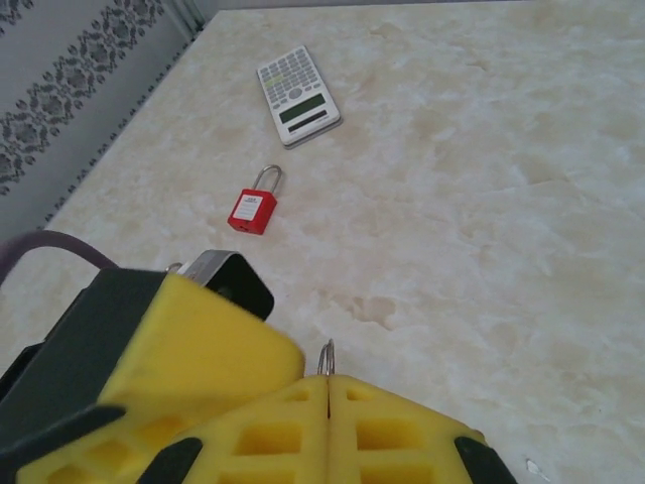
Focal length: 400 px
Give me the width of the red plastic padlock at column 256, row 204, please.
4.0 centimeters
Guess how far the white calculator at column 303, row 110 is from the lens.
49.1 centimeters
